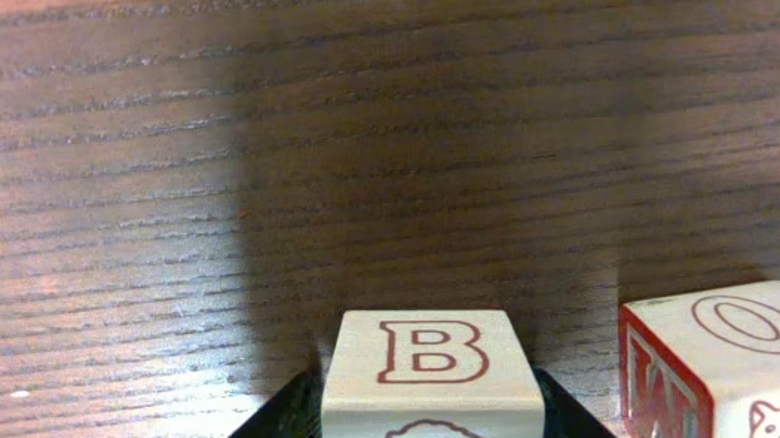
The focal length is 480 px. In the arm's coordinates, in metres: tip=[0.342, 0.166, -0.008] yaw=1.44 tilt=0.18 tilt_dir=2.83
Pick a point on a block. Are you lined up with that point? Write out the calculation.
Block: at (433, 400)
Going straight down, the gripper lands at: (412, 412)
Gap right in the image ≈ 0.003 m
Gap up in the image ≈ 0.017 m
Image right, in the arm's axes = (cos(yaw), sin(yaw)) = (cos(1.44), sin(1.44)) = (0.130, 0.991)
Image up, in the arm's axes = (-sin(yaw), cos(yaw)) = (-0.991, 0.130)
Move = gap right · image right + gap up · image up = 0.003 · (0.130, 0.991) + 0.017 · (-0.991, 0.130) = (-0.016, 0.005) m
Target = tip + move = (0.342, 0.166) + (-0.016, 0.005) = (0.326, 0.171) m
Length of the move = √((-0.016)² + 0.005²) = 0.017 m
Lined up (within 0.02 m)? 0.017 < 0.02, so yes
